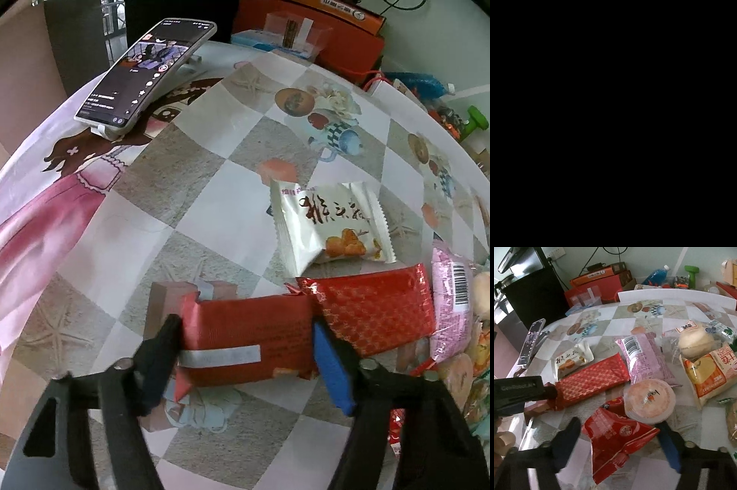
Prompt: I want the one farther from the camera, the round emblem at [626, 431] or pixel [583, 385].
a) pixel [583, 385]
b) the round emblem at [626, 431]
Response: a

Prompt: I want the one farther from the camera, pixel [560, 359] or pixel [596, 440].
a) pixel [560, 359]
b) pixel [596, 440]
Response: a

Prompt: I want the one farther from the camera, pixel [558, 283] or pixel [613, 432].
a) pixel [558, 283]
b) pixel [613, 432]
Response: a

Prompt: I want the one farther from the camera, pixel [567, 437] or pixel [520, 407].
a) pixel [520, 407]
b) pixel [567, 437]
Response: a

